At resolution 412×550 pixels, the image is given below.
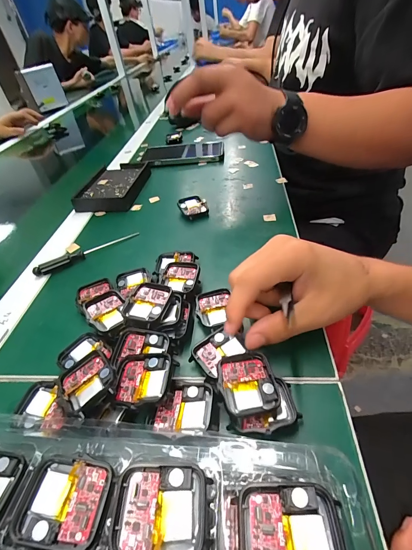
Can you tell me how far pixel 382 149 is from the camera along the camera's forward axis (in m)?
0.396

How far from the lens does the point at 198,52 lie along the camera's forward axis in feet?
3.740

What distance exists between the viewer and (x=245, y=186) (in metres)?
0.453

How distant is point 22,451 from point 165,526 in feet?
0.324

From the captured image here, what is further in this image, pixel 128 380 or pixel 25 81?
pixel 25 81

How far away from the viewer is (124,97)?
1.744 m

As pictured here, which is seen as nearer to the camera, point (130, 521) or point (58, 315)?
point (130, 521)

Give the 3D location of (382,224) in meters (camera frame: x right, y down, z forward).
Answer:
(0.369, -0.105, 0.603)

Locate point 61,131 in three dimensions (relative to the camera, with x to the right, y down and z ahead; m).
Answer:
(-0.444, -0.443, 0.887)

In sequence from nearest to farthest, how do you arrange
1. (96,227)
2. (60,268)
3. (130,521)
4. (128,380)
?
(130,521)
(128,380)
(60,268)
(96,227)

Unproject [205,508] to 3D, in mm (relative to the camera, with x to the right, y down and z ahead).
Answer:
(0, 113, 139)

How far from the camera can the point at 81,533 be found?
0.137 m

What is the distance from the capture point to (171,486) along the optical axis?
0.466ft

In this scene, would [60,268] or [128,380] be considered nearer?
[128,380]

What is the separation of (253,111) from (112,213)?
0.799ft

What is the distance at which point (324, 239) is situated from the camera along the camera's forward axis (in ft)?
2.017

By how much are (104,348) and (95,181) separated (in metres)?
0.348

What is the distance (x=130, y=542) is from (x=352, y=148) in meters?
0.457

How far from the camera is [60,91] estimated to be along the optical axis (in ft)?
3.717

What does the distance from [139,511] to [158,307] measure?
14.1cm

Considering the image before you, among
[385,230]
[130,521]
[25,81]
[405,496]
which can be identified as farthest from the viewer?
[25,81]

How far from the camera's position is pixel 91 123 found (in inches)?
70.26

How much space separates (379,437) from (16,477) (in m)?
0.315
